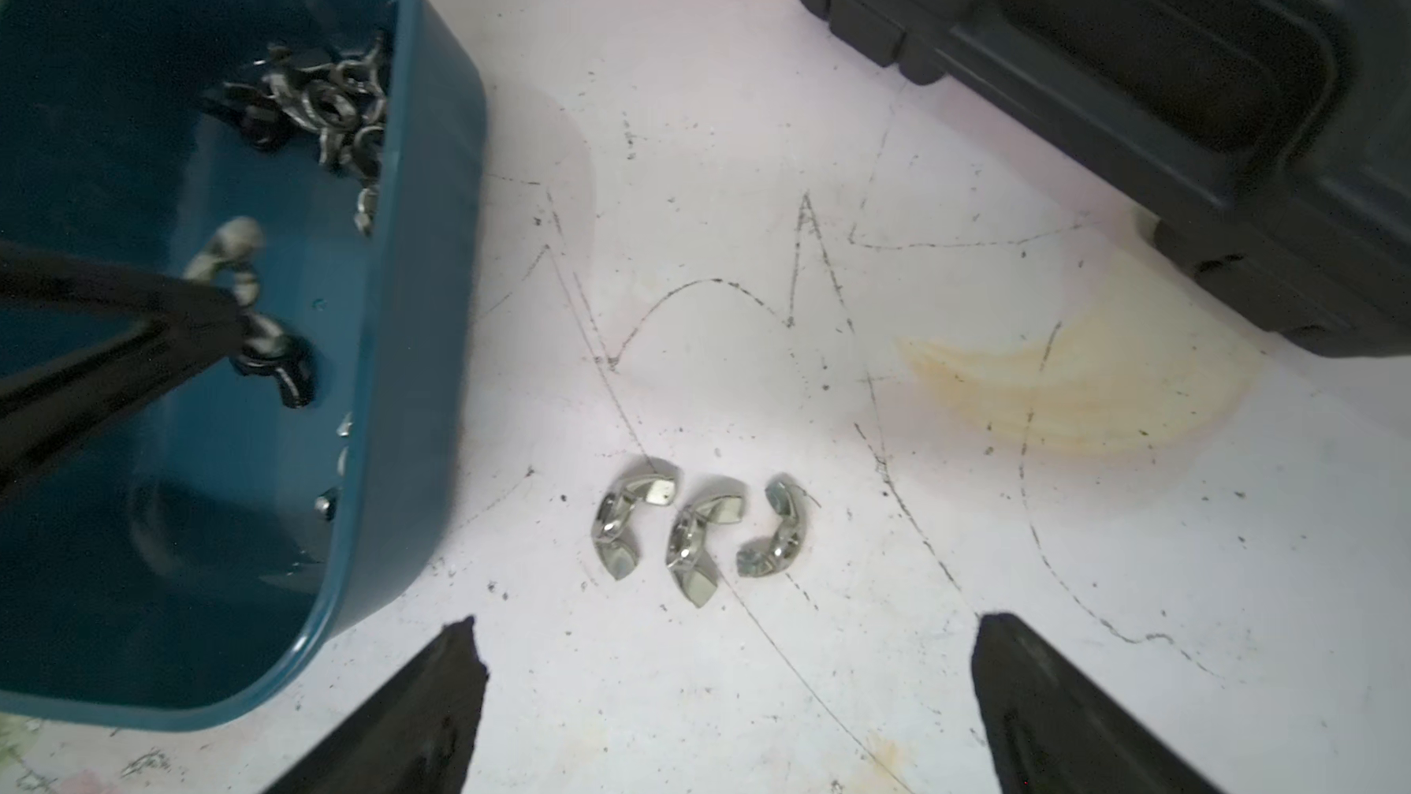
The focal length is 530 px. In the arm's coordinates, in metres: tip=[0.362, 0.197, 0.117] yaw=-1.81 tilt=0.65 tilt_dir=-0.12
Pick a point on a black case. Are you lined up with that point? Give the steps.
Black case: pixel (1124, 46)
Going straight down, the gripper lands at: (752, 550)
Error right in the picture ≈ 0.126 m
Error up in the picture ≈ 0.158 m
Picture right, in the arm's axes = (cos(yaw), sin(yaw)) = (cos(-1.81), sin(-1.81)) = (-0.237, -0.972)
Picture up, in the arm's axes = (-sin(yaw), cos(yaw)) = (0.972, -0.237)
Move = error right × picture right + error up × picture up = 0.126 × (-0.237, -0.972) + 0.158 × (0.972, -0.237) = (0.124, -0.160) m
New position = tip + move = (0.362, 0.197) + (0.124, -0.160) = (0.486, 0.037) m
Length of the move = √(0.124² + (-0.160)²) = 0.202 m
Lined up (within 0.02 m)? 0.202 ≥ 0.02, so no
